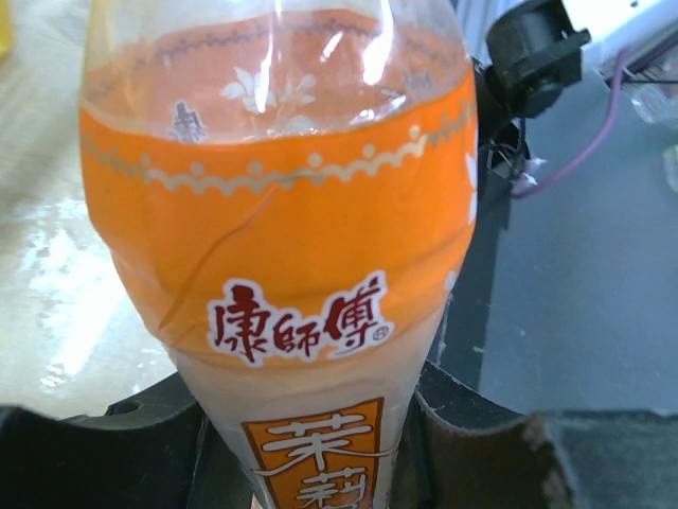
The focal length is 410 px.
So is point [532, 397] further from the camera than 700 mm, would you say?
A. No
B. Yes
A
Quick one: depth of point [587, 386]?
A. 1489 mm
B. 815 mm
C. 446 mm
C
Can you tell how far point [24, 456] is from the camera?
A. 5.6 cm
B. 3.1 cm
B
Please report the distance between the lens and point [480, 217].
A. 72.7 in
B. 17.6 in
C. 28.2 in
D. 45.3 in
B
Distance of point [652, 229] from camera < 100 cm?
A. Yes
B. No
A
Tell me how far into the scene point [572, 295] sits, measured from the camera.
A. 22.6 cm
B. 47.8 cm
B
